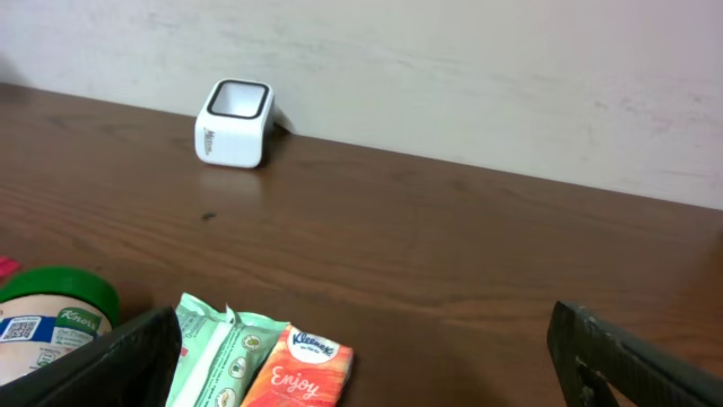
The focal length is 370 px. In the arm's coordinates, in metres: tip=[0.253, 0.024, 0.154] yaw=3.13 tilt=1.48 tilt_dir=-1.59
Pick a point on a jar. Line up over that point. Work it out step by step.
Jar: pixel (59, 301)
Where the gripper would land: below the picture
Offset right in the picture ≈ -0.163 m
Offset up in the picture ≈ 0.087 m
Picture right, in the arm's axes = (cos(yaw), sin(yaw)) = (cos(3.13), sin(3.13)) = (-1.000, 0.012)
Picture up, in the arm's axes = (-sin(yaw), cos(yaw)) = (-0.012, -1.000)
Move = offset right × picture right + offset up × picture up = -0.163 × (-1.000, 0.012) + 0.087 × (-0.012, -1.000) = (0.162, -0.089) m
Goal = tip + move = (0.253, 0.024) + (0.162, -0.089) = (0.415, -0.065) m
Length of the move = √(0.162² + (-0.089)²) = 0.185 m
Lined up already (within 0.02 m)? 0.185 ≥ 0.02, so no
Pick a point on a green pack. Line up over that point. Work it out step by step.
Green pack: pixel (229, 338)
Where the gripper would land: below the picture
Offset right in the picture ≈ -0.071 m
Offset up in the picture ≈ 0.098 m
Picture right, in the arm's axes = (cos(yaw), sin(yaw)) = (cos(3.13), sin(3.13)) = (-1.000, 0.012)
Picture up, in the arm's axes = (-sin(yaw), cos(yaw)) = (-0.012, -1.000)
Move = offset right × picture right + offset up × picture up = -0.071 × (-1.000, 0.012) + 0.098 × (-0.012, -1.000) = (0.070, -0.099) m
Goal = tip + move = (0.253, 0.024) + (0.070, -0.099) = (0.323, -0.075) m
Length of the move = √(0.070² + (-0.099)²) = 0.121 m
Lined up already (within 0.02 m)? 0.121 ≥ 0.02, so no
